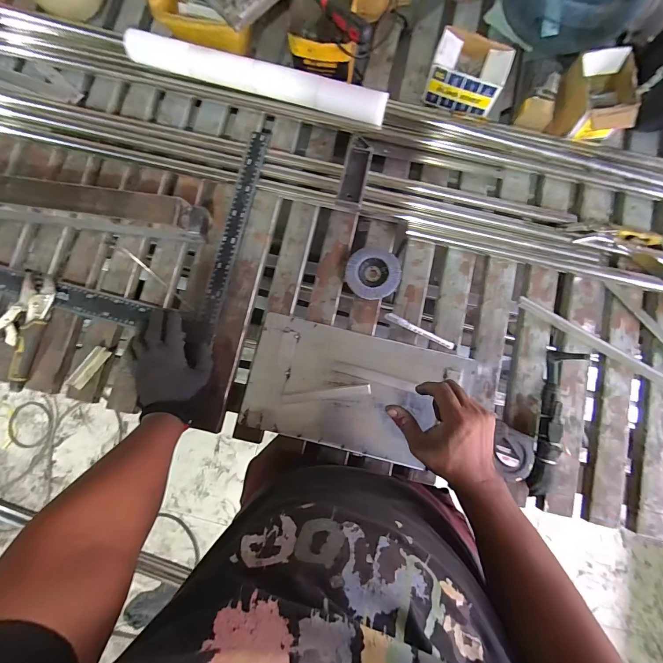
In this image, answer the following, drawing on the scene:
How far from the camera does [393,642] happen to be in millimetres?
242

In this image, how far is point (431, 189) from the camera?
633mm

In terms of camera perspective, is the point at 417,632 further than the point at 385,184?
No

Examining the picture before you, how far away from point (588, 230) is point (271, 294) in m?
0.57

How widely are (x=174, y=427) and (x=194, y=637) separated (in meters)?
0.30

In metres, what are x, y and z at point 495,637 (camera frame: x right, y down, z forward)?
(0.151, 0.283, 0.302)

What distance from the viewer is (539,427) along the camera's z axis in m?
0.56

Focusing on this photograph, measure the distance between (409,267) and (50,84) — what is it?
0.79 meters

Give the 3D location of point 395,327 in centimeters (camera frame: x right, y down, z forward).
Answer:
(11.4, -0.7, 58.3)

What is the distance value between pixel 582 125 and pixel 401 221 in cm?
35.8

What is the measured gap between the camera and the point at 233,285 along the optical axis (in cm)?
59.6

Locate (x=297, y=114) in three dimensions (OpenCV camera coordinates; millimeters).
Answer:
(-63, -404, 608)

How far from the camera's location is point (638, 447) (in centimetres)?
55.9

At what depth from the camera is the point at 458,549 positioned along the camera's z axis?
1.253 ft

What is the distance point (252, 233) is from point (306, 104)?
25.3 centimetres

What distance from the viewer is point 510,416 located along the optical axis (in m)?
0.56

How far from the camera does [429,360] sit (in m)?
0.57

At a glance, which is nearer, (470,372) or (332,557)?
(332,557)

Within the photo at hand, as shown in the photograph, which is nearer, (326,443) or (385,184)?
(326,443)

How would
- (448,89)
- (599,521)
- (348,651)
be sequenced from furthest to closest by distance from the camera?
(448,89) > (599,521) > (348,651)

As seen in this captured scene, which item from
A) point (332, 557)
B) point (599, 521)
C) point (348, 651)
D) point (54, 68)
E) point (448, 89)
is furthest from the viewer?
point (54, 68)

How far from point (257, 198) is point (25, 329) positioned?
1.545ft

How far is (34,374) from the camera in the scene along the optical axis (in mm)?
582
